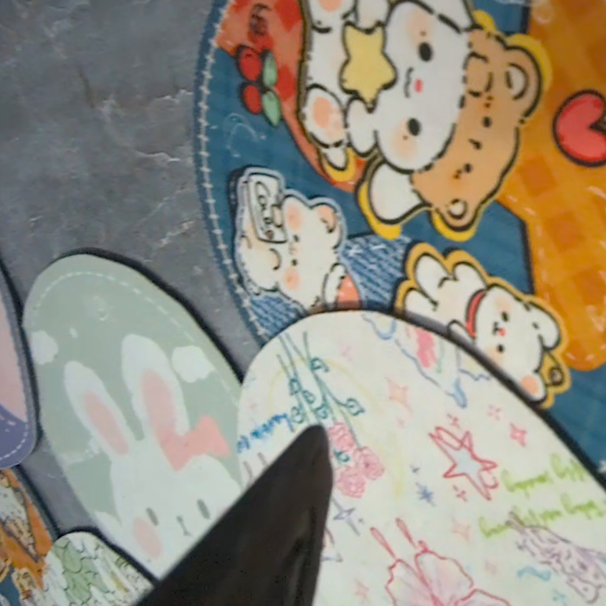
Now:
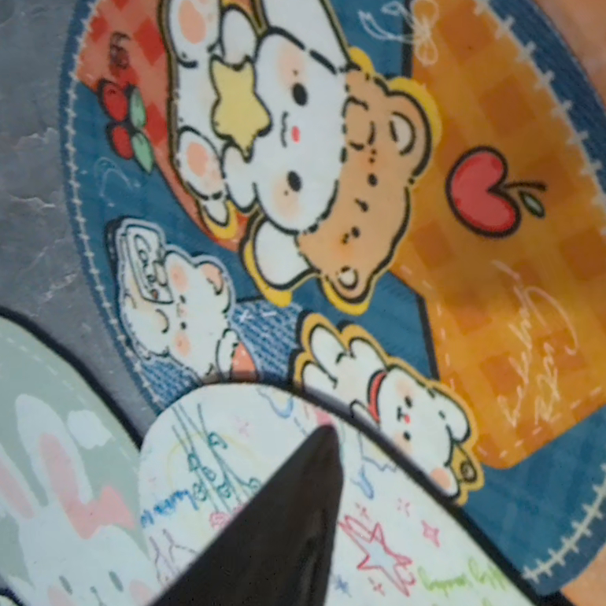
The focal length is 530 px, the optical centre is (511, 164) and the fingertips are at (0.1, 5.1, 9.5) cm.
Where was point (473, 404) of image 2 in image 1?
[565, 314]
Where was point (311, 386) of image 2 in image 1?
[412, 310]
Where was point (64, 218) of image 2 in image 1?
[188, 170]
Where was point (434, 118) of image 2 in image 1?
[545, 67]
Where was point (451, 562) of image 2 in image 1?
[535, 461]
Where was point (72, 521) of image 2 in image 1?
[166, 453]
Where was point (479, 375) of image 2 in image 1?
[572, 287]
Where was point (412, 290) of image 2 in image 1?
[515, 216]
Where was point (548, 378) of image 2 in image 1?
out of view
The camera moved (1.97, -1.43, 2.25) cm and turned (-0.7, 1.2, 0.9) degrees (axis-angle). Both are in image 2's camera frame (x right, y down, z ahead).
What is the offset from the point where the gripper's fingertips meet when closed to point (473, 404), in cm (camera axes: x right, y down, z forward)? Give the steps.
In image 1: (565, 314)
Lens distortion: small
Without the rotation = (565, 314) rotated by (0.7, -1.2, -0.9) degrees = (556, 306)
Disparity in y = 306 - 404 = -98 px
Pixels from centre = 306 - 164 = 142 px
Depth = (focal length * move down - pixels from centre * move ahead) / disparity = (530 * (-1.43) - 142 * 2.25) / (-98) = (-757.9 - 319.5) / (-98) = -1077.4 / (-98) = 11.0 cm
Right of the camera: about -0.8 cm
Down from the camera: about 4.7 cm
Offset = (right, down, depth) - fingertips = (-0.8, 4.7, 11.0) - (0.1, 5.1, 9.5) = (-0.9, -0.4, 1.5) cm
Between the fingers? maybe
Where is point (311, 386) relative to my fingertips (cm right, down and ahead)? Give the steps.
In image 1: (412, 310)
Lens distortion: small
Without the rotation = (412, 310) rotated by (0.7, -1.2, -0.9) degrees = (403, 305)
Disparity in x = 403 - 311 = 92 px
Pixels from centre = 403 - 511 = -108 px
Depth = (focal length * move right - pixels from centre * move ahead) / disparity = (530 * 1.97 - (-108) * 2.25) / 92 = (1044.1 - (-243)) / 92 = 1287.1 / 92 = 14.0 cm
Right of the camera: about -5.3 cm
Down from the camera: about 5.4 cm
Offset = (right, down, depth) - fingertips = (-5.3, 5.4, 14.0) - (0.1, 5.1, 9.5) = (-5.4, 0.3, 4.5) cm
Between the fingers? no
